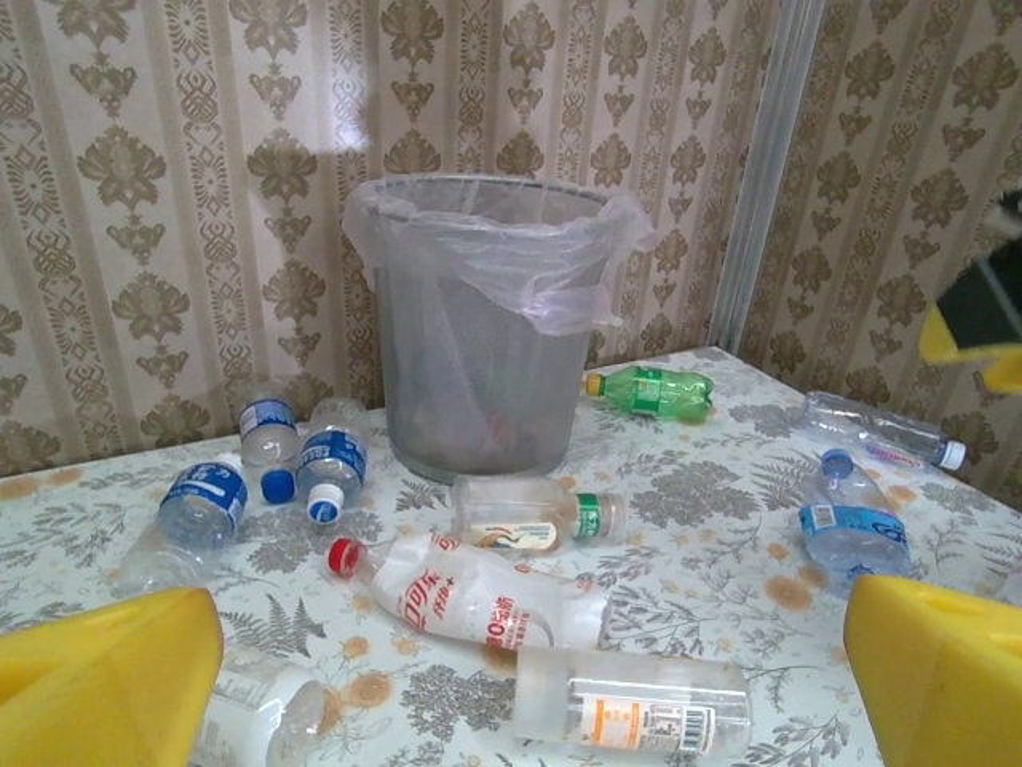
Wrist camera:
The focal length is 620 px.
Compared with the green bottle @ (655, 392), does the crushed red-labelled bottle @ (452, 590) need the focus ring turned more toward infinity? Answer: no
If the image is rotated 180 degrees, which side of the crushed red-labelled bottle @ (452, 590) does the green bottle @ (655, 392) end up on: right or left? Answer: left
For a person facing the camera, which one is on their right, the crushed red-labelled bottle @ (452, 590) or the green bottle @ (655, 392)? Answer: the crushed red-labelled bottle
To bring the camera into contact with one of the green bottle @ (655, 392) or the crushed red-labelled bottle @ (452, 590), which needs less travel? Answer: the crushed red-labelled bottle
